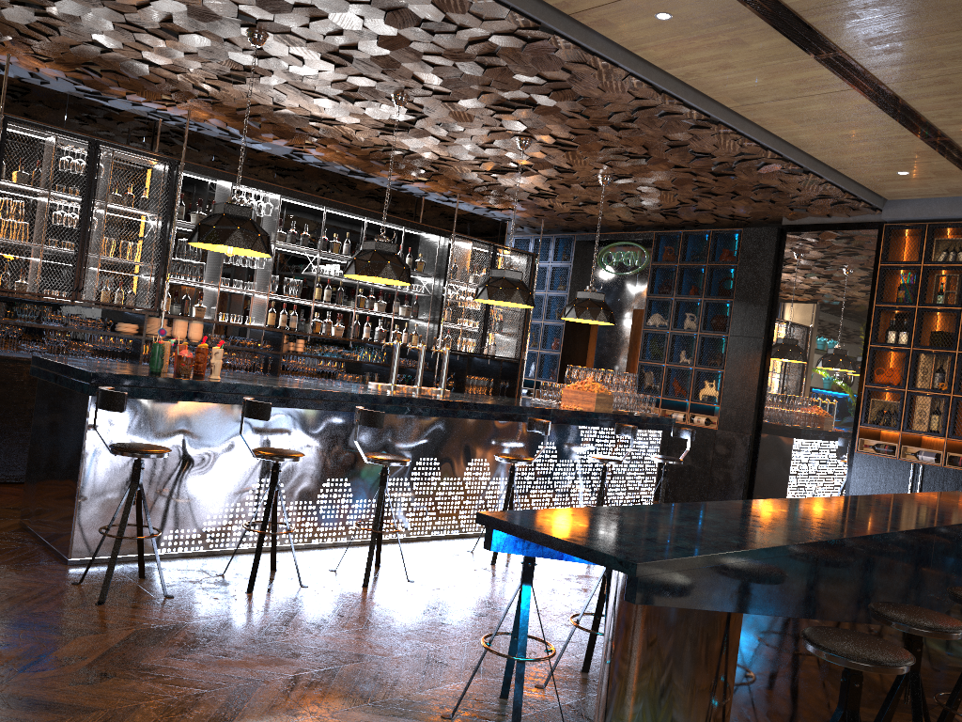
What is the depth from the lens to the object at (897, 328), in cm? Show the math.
Edge pixels: (896, 311), (896, 344)
Physical size parallel to the image plane: about 35.6 cm
Apparent size = 344 - 311 = 33 px
Focal length: about 830 px
Depth = focal length * physical size / apparent size = 830 * 35.6 / 33 = 895.4 cm
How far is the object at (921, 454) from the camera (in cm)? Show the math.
Edge pixels: (901, 452), (941, 458)
Physical size parallel to the image plane: about 41.6 cm
Apparent size = sqrt((941 - 901)^2 + (458 - 452)^2) = 40 px
Depth = focal length * physical size / apparent size = 830 * 41.6 / 40 = 863.2 cm
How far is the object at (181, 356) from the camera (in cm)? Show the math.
Edge pixels: (181, 340), (182, 371)
Physical size parallel to the image plane: about 21.3 cm
Apparent size = sqrt((182 - 181)^2 + (371 - 340)^2) = 31 px
Depth = focal length * physical size / apparent size = 830 * 21.3 / 31 = 570.3 cm
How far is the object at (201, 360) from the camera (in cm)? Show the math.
Edge pixels: (204, 335), (199, 379)
Physical size parallel to the image plane: about 30.0 cm
Apparent size = sqrt((204 - 199)^2 + (379 - 335)^2) = 44 px
Depth = focal length * physical size / apparent size = 830 * 30.0 / 44 = 565.9 cm
